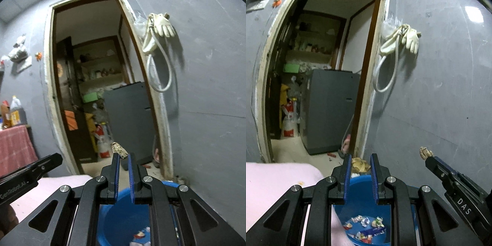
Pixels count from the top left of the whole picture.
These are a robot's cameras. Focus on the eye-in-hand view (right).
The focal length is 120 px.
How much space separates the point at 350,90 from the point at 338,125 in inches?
14.86

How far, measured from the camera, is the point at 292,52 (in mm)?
1246

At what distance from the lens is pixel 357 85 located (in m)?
1.154

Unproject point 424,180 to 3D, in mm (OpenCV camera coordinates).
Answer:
(335, 334, 575)

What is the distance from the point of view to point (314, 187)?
2.56 inches

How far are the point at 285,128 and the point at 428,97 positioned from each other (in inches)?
62.09

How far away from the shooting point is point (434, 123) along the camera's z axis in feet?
1.819

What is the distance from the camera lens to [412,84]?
26.04 inches

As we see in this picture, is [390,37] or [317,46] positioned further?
[317,46]

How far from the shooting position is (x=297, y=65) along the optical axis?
4.252 ft

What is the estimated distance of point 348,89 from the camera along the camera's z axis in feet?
3.617

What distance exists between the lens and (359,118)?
867 millimetres

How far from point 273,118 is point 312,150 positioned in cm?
68.6

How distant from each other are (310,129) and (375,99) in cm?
64.4

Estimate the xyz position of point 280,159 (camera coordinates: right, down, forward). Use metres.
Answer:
(-0.863, 0.350, 0.848)

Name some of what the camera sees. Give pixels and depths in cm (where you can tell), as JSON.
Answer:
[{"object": "crumpled wrappers", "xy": [373, 231]}, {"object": "blue plastic basin", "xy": [359, 191], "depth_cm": 36.8}]

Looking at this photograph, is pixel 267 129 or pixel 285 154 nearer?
pixel 267 129

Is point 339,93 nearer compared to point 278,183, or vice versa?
point 278,183
